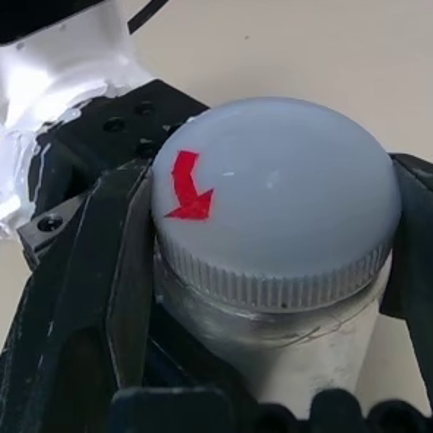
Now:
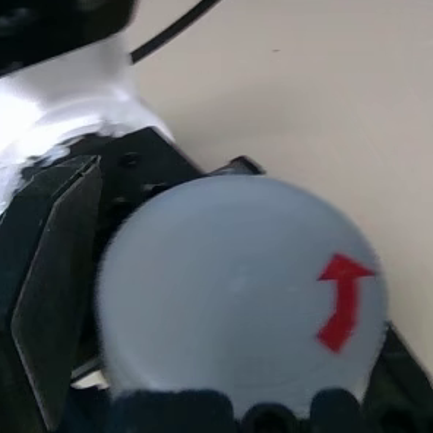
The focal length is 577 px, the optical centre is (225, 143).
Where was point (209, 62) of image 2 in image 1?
[183, 50]
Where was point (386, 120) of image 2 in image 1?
[366, 81]
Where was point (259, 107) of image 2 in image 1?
[239, 86]
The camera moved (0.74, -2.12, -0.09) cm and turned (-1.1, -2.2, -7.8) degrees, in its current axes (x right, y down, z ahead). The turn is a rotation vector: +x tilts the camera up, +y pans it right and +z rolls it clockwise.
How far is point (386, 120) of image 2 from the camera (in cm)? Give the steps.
Match in image 1: (366, 81)
Lens distortion: small
Corrected for the turn = (366, 81) rotated by (1.1, 2.2, 7.8) degrees = (398, 91)
Disparity in y = 91 - 120 = -29 px
Pixels from centre = 91 - 143 = -52 px
Depth = (focal length · move down - pixels from centre · move ahead) / disparity = (577 · (-2.12) - (-52) · (-0.09)) / (-29) = (-1223.24 - 4.68) / (-29) = -1227.92 / (-29) = 42.3 cm
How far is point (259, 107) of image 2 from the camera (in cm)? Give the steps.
Match in image 1: (239, 86)
Lens distortion: small
Corrected for the turn = (239, 86) rotated by (1.1, 2.2, 7.8) degrees = (270, 79)
Disparity in y = 79 - 107 = -28 px
Pixels from centre = 79 - 143 = -64 px
Depth = (focal length · move down - pixels from centre · move ahead) / disparity = (577 · (-2.12) - (-64) · (-0.09)) / (-28) = (-1223.24 - 5.76) / (-28) = -1229 / (-28) = 43.9 cm
